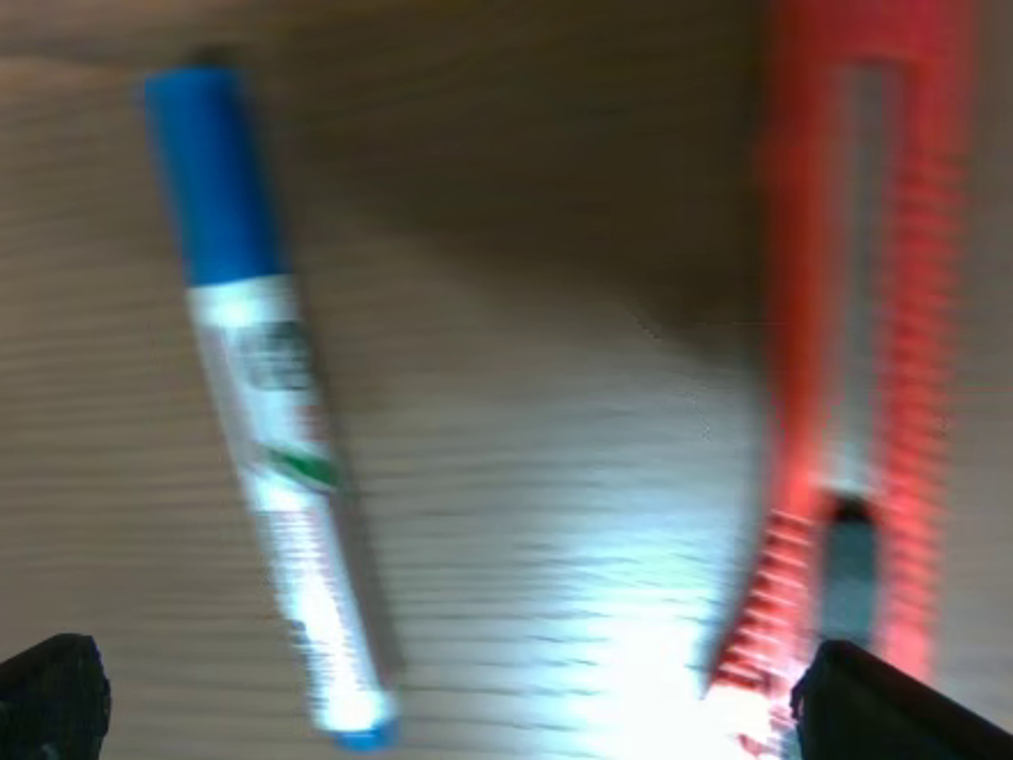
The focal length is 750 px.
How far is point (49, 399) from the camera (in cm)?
16.6
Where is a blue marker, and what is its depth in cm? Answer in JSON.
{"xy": [242, 298], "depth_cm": 13.7}
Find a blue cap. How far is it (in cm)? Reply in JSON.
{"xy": [196, 111], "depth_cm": 13.2}
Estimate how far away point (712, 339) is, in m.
0.137
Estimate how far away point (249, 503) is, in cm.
16.2
